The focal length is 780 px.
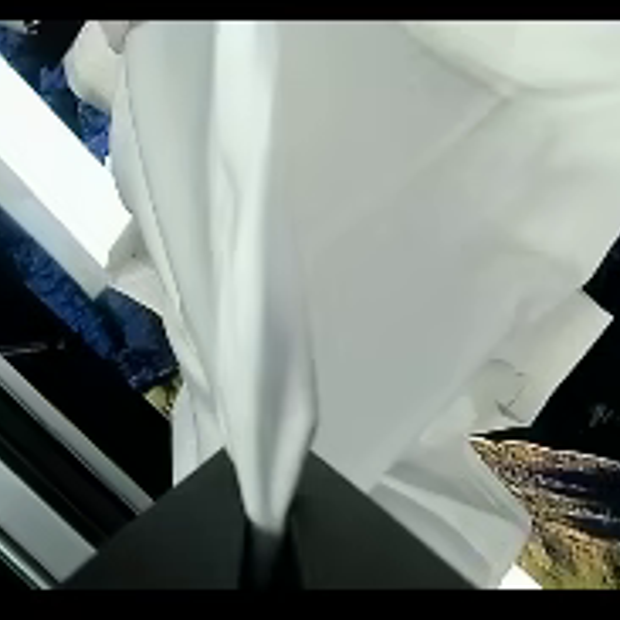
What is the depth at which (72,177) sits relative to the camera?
0.437m

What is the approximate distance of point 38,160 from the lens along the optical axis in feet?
1.431

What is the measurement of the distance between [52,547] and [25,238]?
7.20 inches

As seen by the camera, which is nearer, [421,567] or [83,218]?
[421,567]

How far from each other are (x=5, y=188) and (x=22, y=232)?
0.027 m

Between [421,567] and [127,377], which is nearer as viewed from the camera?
[421,567]

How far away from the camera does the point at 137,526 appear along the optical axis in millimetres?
142

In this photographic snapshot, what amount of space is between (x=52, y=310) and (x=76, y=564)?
0.152m

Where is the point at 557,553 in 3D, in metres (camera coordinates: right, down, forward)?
(0.141, 0.140, 0.450)

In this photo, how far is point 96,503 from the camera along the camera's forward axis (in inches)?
17.59

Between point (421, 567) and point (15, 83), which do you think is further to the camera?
point (15, 83)

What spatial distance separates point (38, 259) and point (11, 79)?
0.102m

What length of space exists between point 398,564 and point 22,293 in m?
0.367

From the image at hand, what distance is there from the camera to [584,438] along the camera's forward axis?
44.9 cm

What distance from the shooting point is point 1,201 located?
17.26 inches

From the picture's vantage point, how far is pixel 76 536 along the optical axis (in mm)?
446

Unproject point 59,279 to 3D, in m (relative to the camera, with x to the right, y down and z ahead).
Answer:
(-0.145, -0.018, 0.442)

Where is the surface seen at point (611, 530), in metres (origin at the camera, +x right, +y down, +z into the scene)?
(0.170, 0.125, 0.450)

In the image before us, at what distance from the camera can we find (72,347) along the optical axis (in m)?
0.444

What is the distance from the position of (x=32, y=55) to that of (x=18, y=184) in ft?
0.236

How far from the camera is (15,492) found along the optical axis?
444 mm
